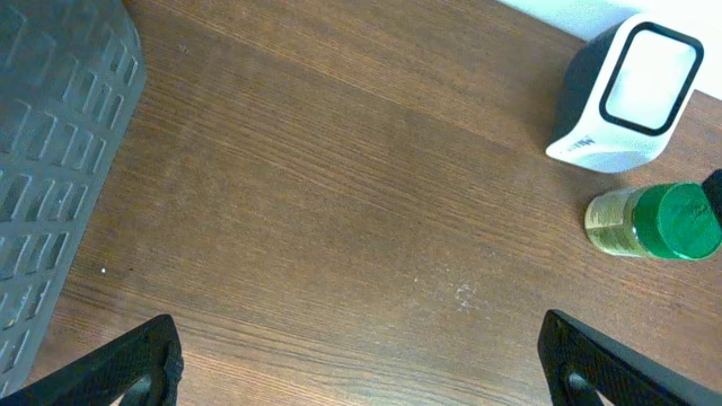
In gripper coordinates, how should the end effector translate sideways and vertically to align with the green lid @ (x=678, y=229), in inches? Right 10.2 inches, then down 3.1 inches.
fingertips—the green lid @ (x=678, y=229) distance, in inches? 13.0 inches.
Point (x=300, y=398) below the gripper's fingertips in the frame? Yes.
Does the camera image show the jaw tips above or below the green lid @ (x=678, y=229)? Below.
